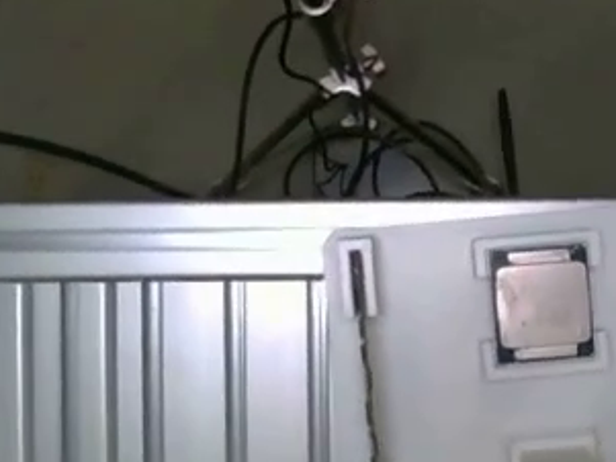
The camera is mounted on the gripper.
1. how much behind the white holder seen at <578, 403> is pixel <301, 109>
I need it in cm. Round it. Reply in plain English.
The additional distance from the camera to pixel <301, 109>, beyond the white holder seen at <578, 403>, is 55 centimetres.
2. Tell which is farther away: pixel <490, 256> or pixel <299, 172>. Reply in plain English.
Of pixel <490, 256> and pixel <299, 172>, the one sitting further away is pixel <299, 172>.
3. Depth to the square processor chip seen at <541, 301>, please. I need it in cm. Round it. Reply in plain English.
The z-distance from the camera to the square processor chip seen at <541, 301> is 36 centimetres.
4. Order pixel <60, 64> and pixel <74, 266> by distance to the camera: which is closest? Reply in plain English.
Between pixel <74, 266> and pixel <60, 64>, the nearer to the camera turns out to be pixel <74, 266>.
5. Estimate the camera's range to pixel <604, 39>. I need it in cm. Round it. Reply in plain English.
From where the picture was taken, pixel <604, 39> is about 121 centimetres away.
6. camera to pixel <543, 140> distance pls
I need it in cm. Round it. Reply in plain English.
Judging by eye, pixel <543, 140> is 121 centimetres from the camera.
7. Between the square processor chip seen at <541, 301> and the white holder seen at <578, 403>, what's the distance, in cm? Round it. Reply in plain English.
Straight-line distance, the square processor chip seen at <541, 301> to the white holder seen at <578, 403>: 5 centimetres.
